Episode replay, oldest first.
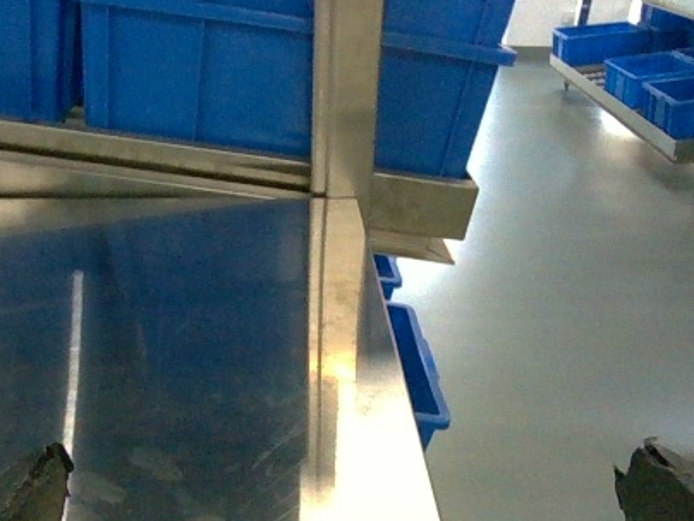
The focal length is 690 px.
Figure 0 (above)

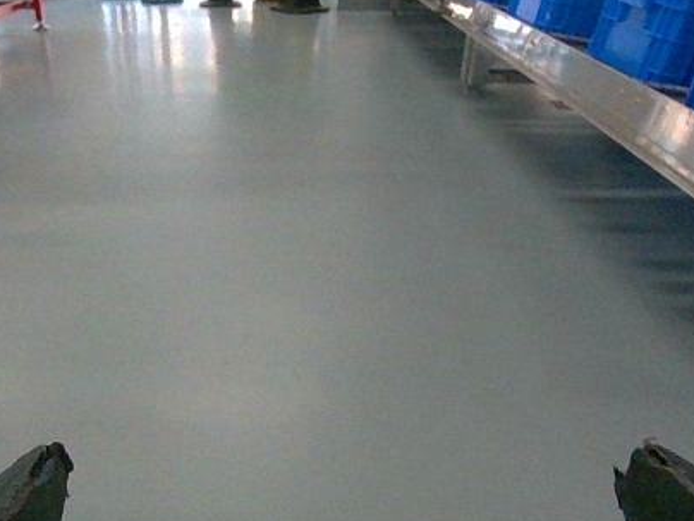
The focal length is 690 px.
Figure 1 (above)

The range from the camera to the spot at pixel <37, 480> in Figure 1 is 9 cm.
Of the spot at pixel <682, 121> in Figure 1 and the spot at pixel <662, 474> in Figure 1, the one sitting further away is the spot at pixel <682, 121> in Figure 1.
